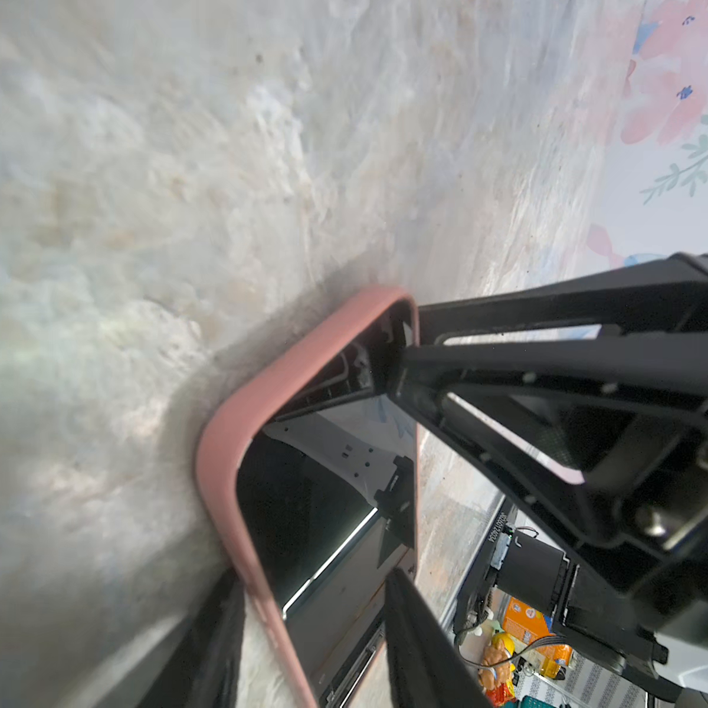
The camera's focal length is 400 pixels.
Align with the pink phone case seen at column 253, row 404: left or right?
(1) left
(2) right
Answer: (1)
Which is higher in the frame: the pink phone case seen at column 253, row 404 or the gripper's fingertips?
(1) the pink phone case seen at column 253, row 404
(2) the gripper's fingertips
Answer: (1)
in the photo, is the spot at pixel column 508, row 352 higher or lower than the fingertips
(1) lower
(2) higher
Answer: (2)
